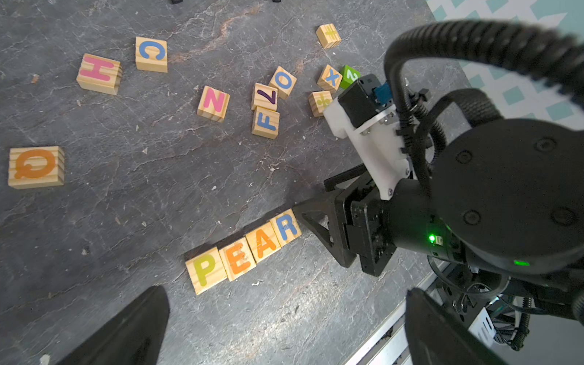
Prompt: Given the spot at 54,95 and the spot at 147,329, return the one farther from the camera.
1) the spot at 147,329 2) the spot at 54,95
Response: 2

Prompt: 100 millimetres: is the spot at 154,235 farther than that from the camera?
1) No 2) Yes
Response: 2

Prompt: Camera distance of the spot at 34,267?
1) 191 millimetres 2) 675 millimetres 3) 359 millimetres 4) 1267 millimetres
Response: 1

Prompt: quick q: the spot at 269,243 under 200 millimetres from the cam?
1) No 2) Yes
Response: 1

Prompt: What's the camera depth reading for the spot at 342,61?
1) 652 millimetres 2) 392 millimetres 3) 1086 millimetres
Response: 2

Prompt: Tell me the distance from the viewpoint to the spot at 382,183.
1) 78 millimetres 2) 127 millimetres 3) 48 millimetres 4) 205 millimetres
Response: 4

